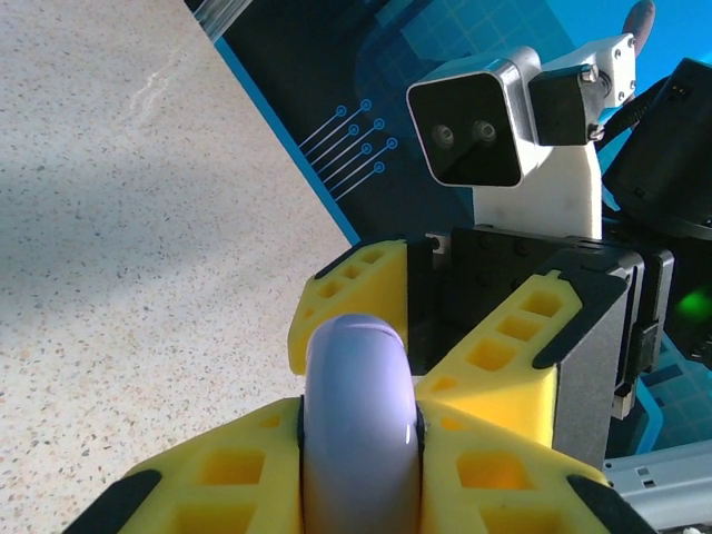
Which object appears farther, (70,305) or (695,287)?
(70,305)

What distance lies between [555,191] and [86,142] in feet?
1.227

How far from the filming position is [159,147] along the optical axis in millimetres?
439

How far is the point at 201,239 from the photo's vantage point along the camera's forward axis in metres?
0.416

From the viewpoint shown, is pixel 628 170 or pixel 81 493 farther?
pixel 81 493

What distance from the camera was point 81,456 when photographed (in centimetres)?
24.3

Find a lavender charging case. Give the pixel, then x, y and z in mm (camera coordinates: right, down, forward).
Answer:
[362, 423], at (1, 25, 69)

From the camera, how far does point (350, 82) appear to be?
68.6 cm

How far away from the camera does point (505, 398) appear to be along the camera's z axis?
0.099 m

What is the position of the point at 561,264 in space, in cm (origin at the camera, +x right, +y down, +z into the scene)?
(6.3, -0.1, 13.3)

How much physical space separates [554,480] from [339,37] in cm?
72.6

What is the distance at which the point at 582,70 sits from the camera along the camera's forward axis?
0.434ft

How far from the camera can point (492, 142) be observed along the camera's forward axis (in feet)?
0.487

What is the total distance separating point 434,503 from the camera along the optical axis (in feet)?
0.206

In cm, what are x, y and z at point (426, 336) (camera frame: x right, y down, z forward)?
(3.1, 3.1, 19.0)

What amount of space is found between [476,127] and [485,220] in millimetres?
47

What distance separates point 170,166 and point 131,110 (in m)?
0.067
